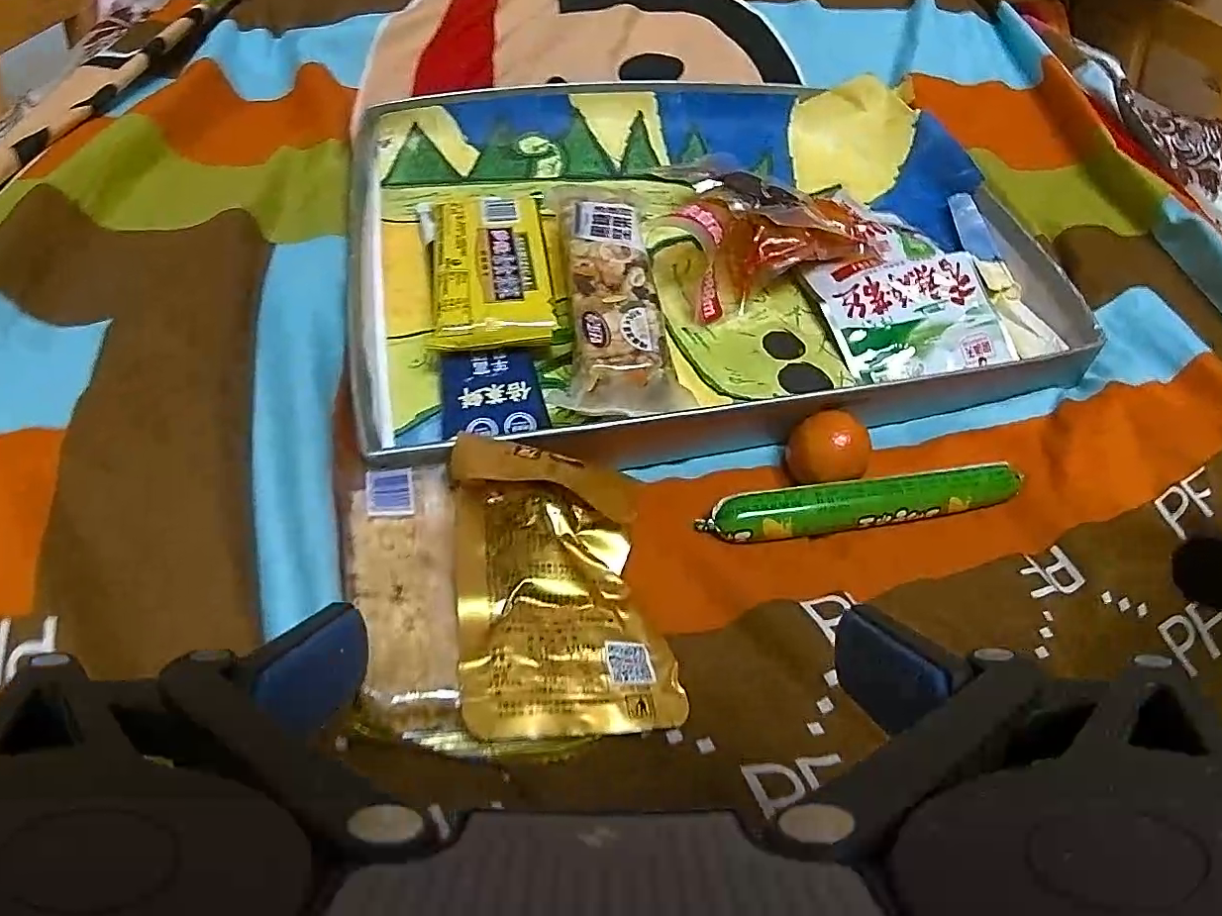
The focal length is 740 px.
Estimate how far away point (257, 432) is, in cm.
24.5
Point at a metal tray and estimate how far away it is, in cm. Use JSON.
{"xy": [732, 427], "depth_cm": 27.5}
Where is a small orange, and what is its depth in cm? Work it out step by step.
Position in the image: (831, 445)
Edge pixels: (823, 411), (831, 482)
Size in the image = sqrt((831 - 823)^2 + (482 - 411)^2) = 71 px
True size: about 2.8 cm
Distance from the camera = focal length * true size / size in the image = 740 * 2.8 / 71 = 29.2 cm
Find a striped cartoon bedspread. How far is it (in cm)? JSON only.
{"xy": [93, 445], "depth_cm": 20.1}
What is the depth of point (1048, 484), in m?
0.280
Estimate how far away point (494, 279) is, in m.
0.310
